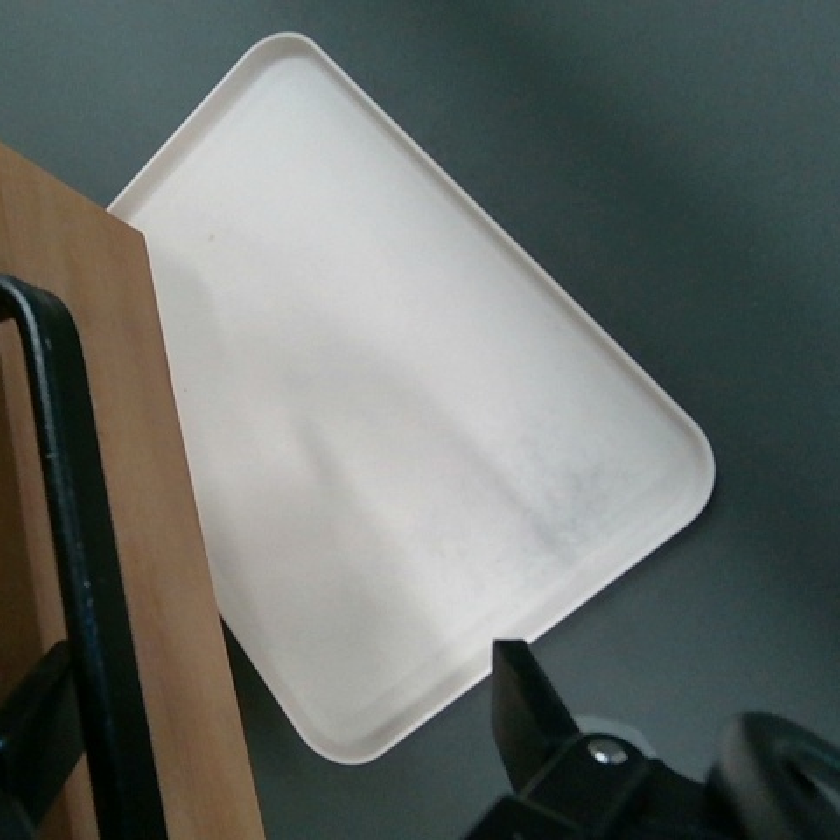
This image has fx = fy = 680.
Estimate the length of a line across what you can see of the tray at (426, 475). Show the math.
True size ~ 38.7 cm
Edge pixels: (117, 198), (547, 629)
Apparent size = sqrt((547 - 117)**2 + (629 - 198)**2) = 609 px
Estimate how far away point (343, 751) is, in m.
0.378
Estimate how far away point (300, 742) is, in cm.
39.4
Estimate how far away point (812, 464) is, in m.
0.316
